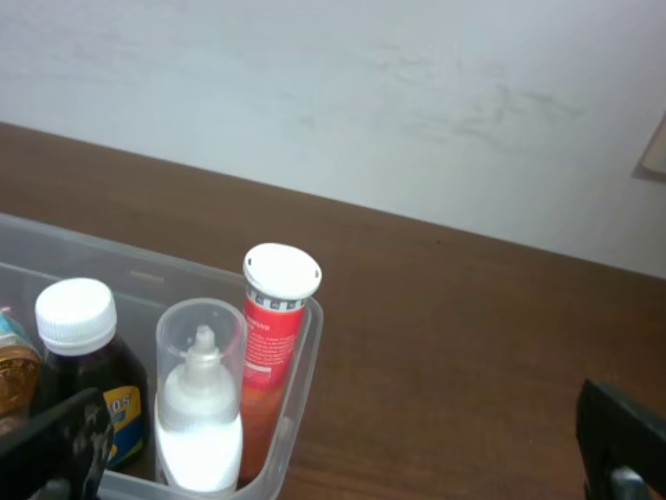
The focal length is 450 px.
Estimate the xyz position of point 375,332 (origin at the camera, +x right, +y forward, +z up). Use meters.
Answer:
(0.037, 0.399, -0.073)

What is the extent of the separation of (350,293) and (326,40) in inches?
12.28

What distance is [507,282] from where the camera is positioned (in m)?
0.528

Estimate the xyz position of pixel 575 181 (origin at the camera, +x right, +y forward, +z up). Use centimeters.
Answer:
(31.5, 58.8, 8.9)

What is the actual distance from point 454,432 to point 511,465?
1.62 inches

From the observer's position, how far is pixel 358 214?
60.7 cm

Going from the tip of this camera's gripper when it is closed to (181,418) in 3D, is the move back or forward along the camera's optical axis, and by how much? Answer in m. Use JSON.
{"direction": "forward", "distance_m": 0.069}

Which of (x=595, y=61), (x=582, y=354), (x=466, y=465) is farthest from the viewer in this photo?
(x=595, y=61)

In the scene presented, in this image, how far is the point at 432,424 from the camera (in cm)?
32.3

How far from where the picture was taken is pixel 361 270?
1.596ft

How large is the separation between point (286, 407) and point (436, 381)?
0.687 feet

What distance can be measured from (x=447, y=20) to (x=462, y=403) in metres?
0.419

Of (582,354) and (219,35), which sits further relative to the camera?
(219,35)

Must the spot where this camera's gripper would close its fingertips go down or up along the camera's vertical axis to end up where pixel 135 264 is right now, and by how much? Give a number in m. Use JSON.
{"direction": "up", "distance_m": 0.026}

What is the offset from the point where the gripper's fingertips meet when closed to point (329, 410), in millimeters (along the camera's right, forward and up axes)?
(-1, 220, -78)

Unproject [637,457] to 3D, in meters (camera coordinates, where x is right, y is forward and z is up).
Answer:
(0.047, 0.070, -0.032)

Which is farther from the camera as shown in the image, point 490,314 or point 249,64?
point 249,64

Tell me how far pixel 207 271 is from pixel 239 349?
0.081 metres

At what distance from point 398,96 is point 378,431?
40.9 centimetres

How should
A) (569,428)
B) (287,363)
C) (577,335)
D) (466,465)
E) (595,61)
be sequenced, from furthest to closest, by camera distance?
(595,61), (577,335), (466,465), (287,363), (569,428)

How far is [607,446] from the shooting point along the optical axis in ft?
0.254

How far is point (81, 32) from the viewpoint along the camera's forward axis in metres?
0.561

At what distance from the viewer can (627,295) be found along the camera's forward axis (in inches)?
22.24

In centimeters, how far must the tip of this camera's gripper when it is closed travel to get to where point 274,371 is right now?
12.4

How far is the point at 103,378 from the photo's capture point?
0.204 meters

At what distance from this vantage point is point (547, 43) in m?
0.515

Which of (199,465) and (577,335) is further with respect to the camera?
(577,335)
